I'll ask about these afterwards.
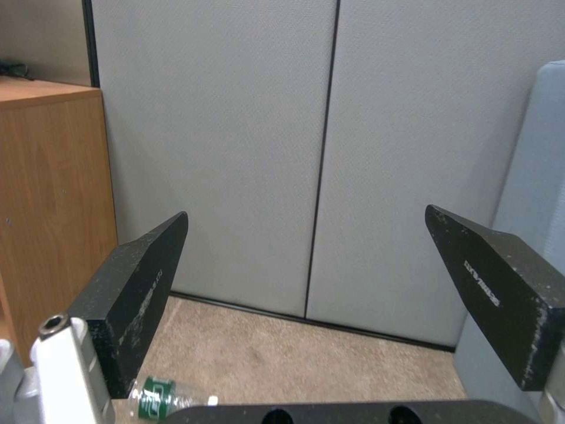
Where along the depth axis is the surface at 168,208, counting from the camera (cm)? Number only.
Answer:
67.5
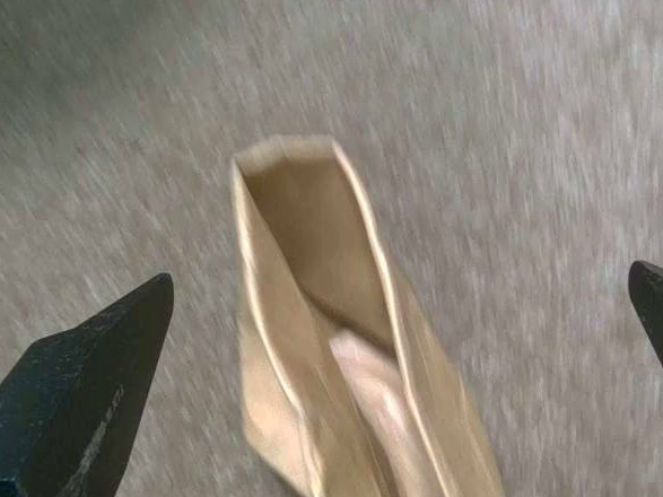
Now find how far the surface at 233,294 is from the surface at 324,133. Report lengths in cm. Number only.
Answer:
6.8
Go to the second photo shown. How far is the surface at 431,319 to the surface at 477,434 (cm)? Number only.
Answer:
4.0
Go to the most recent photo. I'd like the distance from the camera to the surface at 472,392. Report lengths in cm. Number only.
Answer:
22.6
